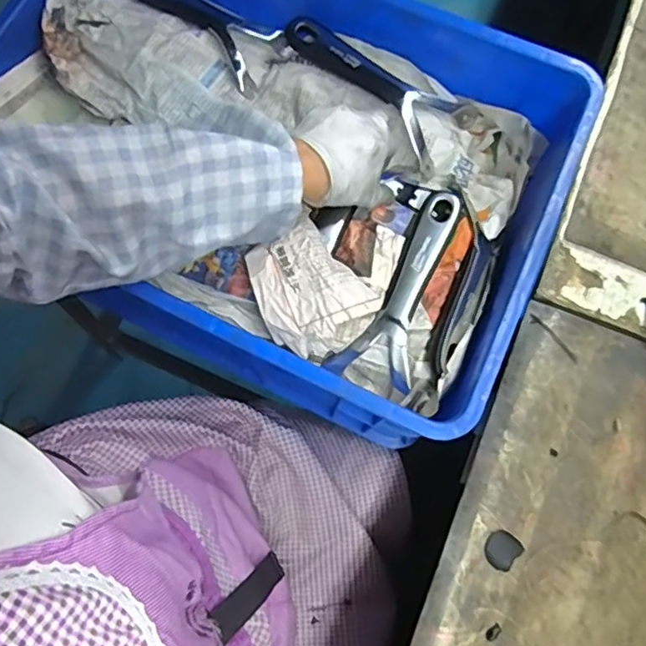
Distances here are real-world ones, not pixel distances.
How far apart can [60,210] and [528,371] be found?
36.2cm

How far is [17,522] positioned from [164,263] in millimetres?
241

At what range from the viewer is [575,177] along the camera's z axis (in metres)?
0.522

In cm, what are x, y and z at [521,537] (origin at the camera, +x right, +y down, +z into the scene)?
(14.3, 15.6, 44.7)

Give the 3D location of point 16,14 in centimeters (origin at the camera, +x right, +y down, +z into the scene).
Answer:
(-27.8, -28.0, 52.3)

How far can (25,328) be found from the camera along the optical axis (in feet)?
3.756

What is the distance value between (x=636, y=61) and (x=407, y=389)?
373 millimetres

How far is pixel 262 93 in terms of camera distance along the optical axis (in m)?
0.604

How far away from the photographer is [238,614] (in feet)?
1.490

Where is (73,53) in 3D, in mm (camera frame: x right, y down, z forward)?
(-242, -261, 564)

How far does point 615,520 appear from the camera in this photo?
17.92 inches

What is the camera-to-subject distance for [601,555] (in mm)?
447

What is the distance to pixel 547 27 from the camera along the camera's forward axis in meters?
1.338

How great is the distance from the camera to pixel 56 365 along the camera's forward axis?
3.882ft

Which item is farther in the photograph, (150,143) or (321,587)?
(321,587)

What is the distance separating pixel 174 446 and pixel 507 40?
0.475m

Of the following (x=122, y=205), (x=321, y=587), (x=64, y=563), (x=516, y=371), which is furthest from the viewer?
(x=321, y=587)

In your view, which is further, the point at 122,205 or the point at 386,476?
the point at 386,476

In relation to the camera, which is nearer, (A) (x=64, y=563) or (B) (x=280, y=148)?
(A) (x=64, y=563)

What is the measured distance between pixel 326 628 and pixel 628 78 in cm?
59.7

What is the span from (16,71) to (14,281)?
0.281 meters

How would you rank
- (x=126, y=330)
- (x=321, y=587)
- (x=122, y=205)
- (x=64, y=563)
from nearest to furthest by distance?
(x=64, y=563)
(x=122, y=205)
(x=321, y=587)
(x=126, y=330)

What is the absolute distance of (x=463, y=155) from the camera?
0.591 m
